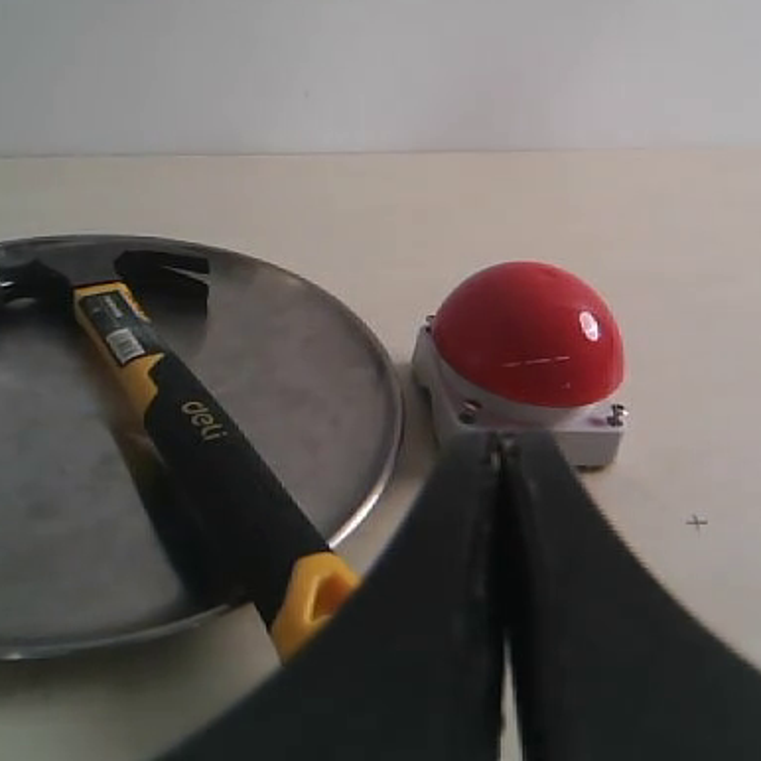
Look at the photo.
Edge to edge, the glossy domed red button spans 88 millimetres.
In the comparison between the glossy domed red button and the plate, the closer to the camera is the plate.
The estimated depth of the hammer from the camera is 310 millimetres.
